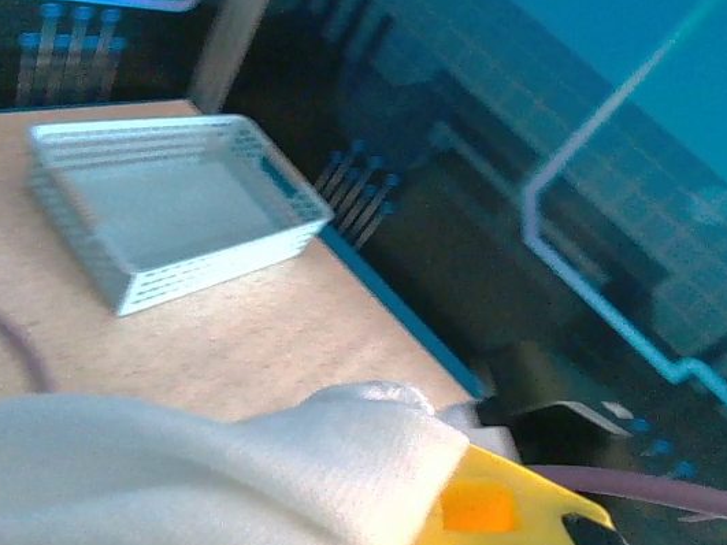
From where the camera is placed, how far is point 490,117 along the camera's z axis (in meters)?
0.659

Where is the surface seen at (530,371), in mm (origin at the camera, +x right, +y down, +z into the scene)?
(60, 36, 191)

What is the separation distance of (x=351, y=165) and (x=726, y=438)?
0.604 metres

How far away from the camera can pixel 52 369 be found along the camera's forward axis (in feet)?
1.572

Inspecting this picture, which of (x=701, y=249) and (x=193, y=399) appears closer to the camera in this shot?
(x=193, y=399)

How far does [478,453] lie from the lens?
0.255 feet

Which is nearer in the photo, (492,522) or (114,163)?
(492,522)

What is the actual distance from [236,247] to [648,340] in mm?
502

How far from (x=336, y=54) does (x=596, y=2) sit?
0.348m

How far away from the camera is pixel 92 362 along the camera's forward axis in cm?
50.1

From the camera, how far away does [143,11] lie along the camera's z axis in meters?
0.697

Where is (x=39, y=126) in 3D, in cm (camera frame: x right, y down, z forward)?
(-32.6, -14.7, 53.9)

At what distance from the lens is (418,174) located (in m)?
0.738

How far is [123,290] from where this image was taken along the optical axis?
51.7 cm

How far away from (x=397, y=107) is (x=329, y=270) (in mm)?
245

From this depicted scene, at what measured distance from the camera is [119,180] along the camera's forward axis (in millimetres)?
661

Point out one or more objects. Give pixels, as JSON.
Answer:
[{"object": "cloth", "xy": [177, 479]}]

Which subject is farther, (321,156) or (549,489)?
(321,156)
